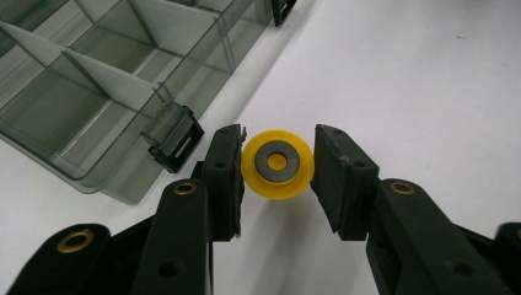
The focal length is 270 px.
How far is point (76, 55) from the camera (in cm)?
13.3
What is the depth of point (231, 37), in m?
0.15
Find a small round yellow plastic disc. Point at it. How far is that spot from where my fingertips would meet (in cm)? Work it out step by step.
Where the fingertips would meet: at (284, 152), depth: about 11.2 cm
Small round yellow plastic disc: at (275, 191), depth: about 9.0 cm
Forward = object depth - fingertip depth = 9.0 - 11.2 = -2.2 cm
Right of the fingertips: about -0.5 cm
Down from the fingertips: about 1.3 cm
Total distance = sqrt(forward^2 + right^2 + down^2) = sqrt((-2.2)^2 + (-0.5)^2 + 1.3^2) = 2.6 cm
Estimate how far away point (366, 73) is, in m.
0.16
